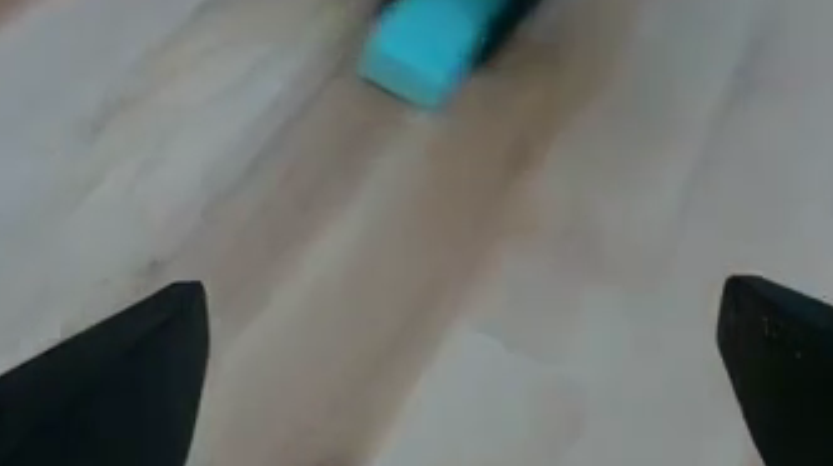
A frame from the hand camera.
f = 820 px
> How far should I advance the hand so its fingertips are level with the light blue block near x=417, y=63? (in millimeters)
170 millimeters.
